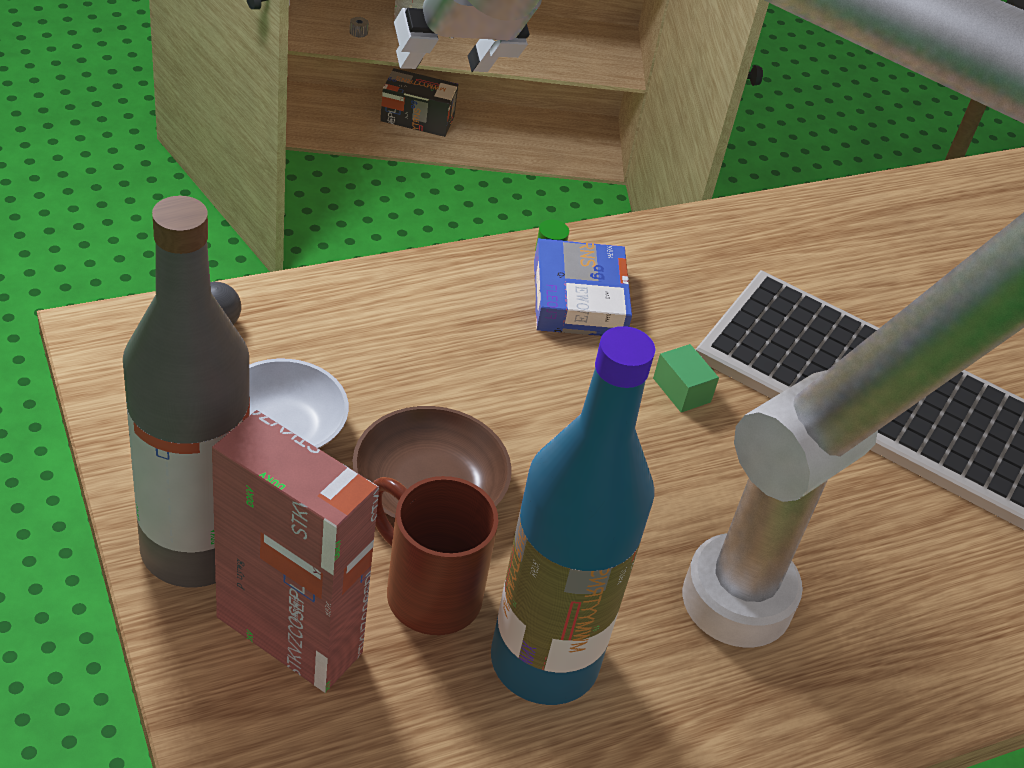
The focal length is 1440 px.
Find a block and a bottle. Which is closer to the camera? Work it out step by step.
Block: at (685, 378), depth ≈ 115.0 cm
Bottle: at (181, 399), depth ≈ 85.3 cm
Depths: 85.3 < 115.0
Closer: bottle
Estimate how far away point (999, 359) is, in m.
1.261
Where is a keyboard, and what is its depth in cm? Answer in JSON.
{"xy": [924, 440], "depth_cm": 115.9}
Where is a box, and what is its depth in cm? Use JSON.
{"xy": [292, 548], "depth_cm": 86.0}
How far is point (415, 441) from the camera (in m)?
1.097
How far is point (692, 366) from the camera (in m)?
1.160
